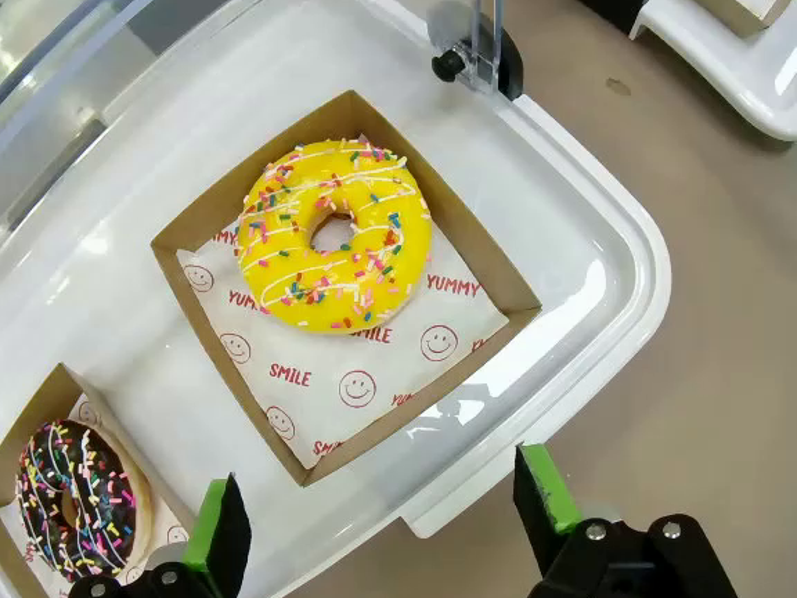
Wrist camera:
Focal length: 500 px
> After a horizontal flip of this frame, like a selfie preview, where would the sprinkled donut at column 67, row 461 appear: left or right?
right
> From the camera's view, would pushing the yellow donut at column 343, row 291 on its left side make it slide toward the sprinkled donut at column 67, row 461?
no
